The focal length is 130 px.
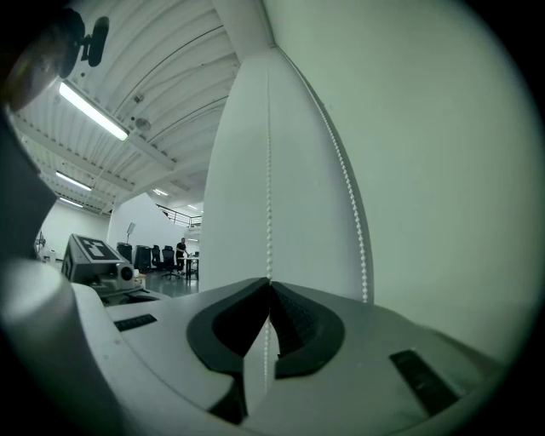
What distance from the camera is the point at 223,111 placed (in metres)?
0.272

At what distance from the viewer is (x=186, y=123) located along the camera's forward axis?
1.281m

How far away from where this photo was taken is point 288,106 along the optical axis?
208 millimetres

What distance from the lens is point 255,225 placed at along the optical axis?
16.3 cm

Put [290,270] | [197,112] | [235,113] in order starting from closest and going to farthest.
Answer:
1. [290,270]
2. [235,113]
3. [197,112]

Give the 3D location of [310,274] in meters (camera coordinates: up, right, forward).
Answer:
(-0.068, 0.047, 0.137)

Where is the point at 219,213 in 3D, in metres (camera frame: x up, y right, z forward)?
(0.004, -0.077, 0.186)

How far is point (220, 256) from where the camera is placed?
0.167 metres

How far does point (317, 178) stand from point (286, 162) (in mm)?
50

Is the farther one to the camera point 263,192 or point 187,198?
point 187,198

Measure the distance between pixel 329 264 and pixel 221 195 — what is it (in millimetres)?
179

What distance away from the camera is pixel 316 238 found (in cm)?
14.4

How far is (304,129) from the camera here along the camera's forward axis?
7.10 inches

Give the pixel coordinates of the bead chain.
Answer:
(269, 169)

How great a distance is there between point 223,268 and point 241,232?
0.181 ft

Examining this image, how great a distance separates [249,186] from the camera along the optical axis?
18.2 centimetres

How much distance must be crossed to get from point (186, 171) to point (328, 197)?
251.3cm

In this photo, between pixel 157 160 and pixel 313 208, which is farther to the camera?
pixel 157 160
